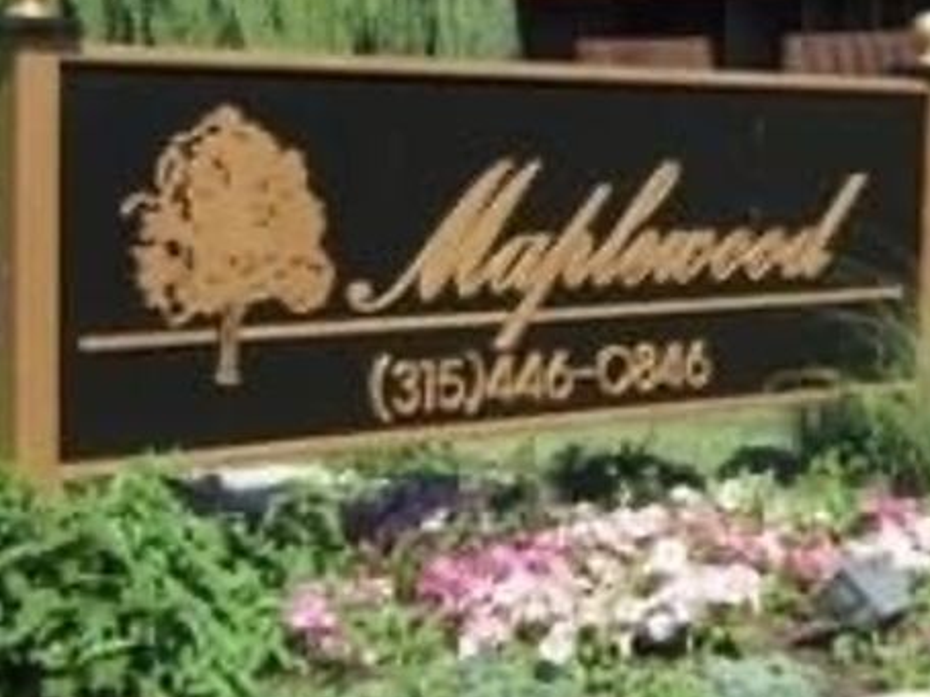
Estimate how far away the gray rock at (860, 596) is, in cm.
638.3
